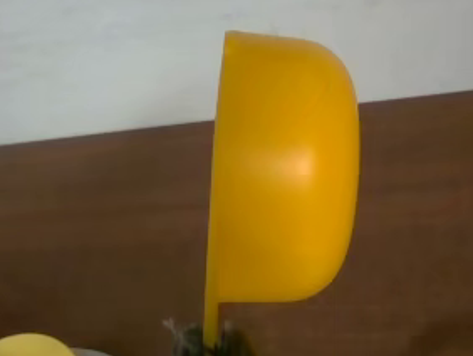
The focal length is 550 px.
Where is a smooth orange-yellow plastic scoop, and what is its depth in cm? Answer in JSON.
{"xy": [285, 130], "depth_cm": 9.9}
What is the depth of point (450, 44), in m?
0.487
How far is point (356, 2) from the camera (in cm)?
46.6
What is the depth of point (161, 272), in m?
0.480
